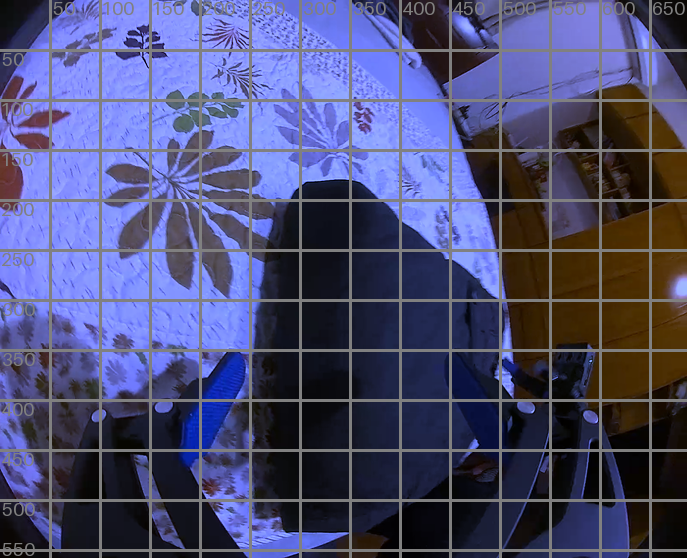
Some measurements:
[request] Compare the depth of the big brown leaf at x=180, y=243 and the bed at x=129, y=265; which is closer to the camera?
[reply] The bed
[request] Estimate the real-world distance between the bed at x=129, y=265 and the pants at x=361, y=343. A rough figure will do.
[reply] 157 millimetres
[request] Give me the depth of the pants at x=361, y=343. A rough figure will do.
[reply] 162 millimetres
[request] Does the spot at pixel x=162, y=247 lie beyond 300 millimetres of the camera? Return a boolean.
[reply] False
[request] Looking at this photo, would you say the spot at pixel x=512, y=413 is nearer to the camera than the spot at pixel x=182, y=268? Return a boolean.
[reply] True
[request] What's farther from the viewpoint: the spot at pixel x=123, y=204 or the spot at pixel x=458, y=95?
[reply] The spot at pixel x=458, y=95
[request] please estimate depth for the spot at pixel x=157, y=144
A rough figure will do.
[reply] 144 millimetres
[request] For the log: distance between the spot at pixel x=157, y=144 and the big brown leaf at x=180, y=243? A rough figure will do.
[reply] 85 millimetres
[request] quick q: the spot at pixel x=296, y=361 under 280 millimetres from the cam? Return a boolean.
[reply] True
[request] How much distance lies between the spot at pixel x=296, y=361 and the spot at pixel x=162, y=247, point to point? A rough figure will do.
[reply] 118 millimetres
